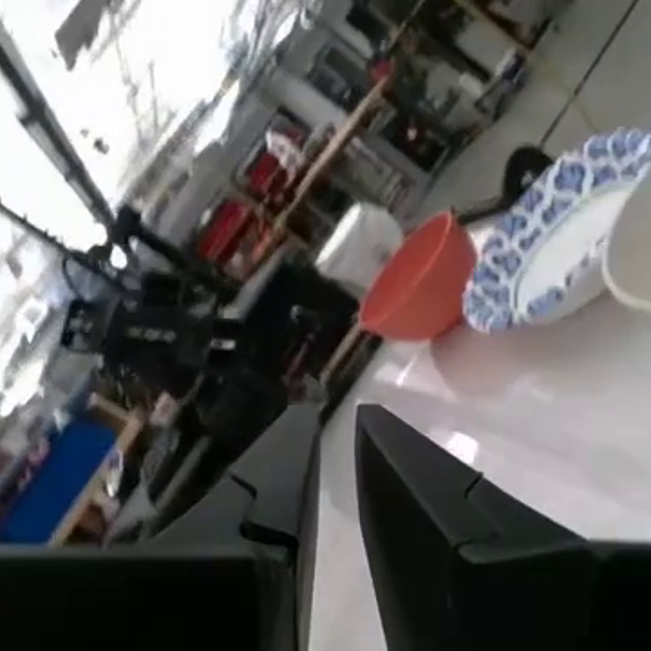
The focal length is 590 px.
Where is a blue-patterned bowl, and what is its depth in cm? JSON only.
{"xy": [554, 255], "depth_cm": 50.4}
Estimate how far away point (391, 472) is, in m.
0.080
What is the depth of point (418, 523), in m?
0.071
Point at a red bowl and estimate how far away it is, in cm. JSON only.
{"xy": [413, 301], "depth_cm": 58.6}
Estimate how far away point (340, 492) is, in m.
0.553
